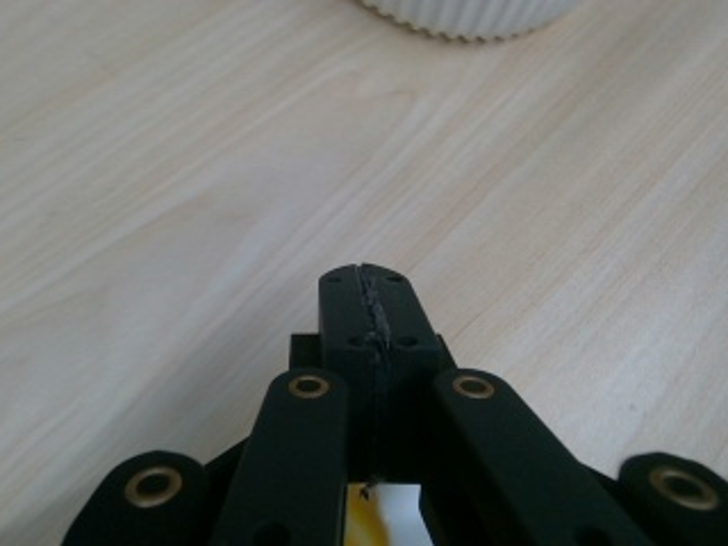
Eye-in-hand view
Q: How far apart are point column 151, row 78 and point column 419, row 51 in real space, point to point (centimetres)? Format: JSON
A: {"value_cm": 10.5}
Q: When you look at this picture and think about how far things are from the camera, which would you say is nearer, point column 613, row 187 or point column 12, row 362? Format: JSON
A: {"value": "point column 12, row 362"}
Q: Report the point-to-point distance between point column 558, row 78 and point column 12, row 362. [centimetres] Format: JSON
A: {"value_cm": 21.9}
Q: what is distance of point column 419, row 51 to the camera
[centimetres] Format: JSON
A: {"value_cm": 19.9}
Q: How far into the scene is point column 5, row 265, counting from the camera (centimetres)? Format: JSON
A: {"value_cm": 14.6}
Q: I want to know how far point column 151, row 78 is from the camera. [centimetres] Format: JSON
A: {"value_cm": 17.8}
